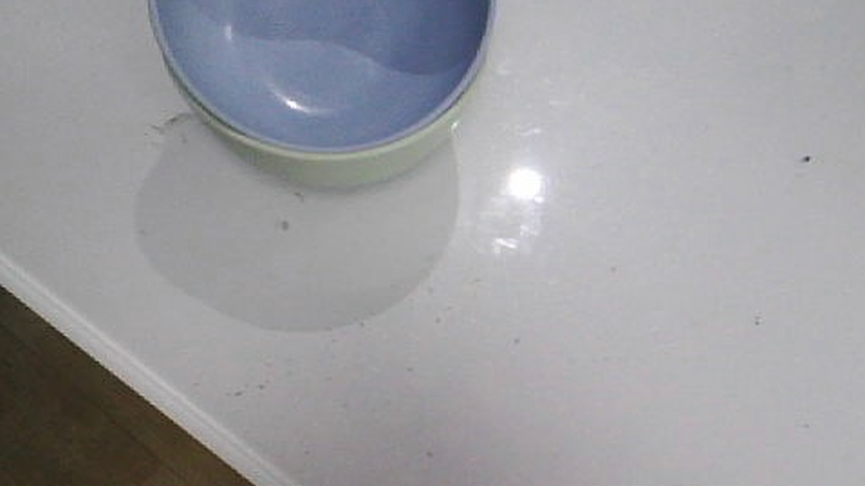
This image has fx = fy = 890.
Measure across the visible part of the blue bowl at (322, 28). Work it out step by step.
Actual size ≈ 13.0 cm
Edge pixels: (156, 29), (488, 29)
Apparent size = 488 − 156 = 332 px
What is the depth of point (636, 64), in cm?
43.7
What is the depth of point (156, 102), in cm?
41.1
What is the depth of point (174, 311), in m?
0.371
